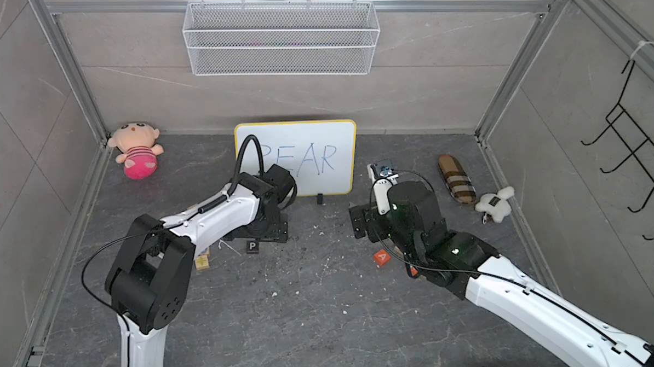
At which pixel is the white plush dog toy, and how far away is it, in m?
(495, 207), 1.027 m
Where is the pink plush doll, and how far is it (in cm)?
(136, 143), 112.0 cm
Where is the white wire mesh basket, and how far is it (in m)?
(213, 46), 0.956 m
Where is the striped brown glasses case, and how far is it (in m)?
(458, 183), 1.079 m
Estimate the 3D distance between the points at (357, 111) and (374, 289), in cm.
53.7
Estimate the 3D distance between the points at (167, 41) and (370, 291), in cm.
79.3
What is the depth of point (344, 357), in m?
0.83
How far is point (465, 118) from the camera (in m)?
1.24
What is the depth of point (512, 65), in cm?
107.8
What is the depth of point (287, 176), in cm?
79.4
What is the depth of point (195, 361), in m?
0.82
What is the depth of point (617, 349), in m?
0.43
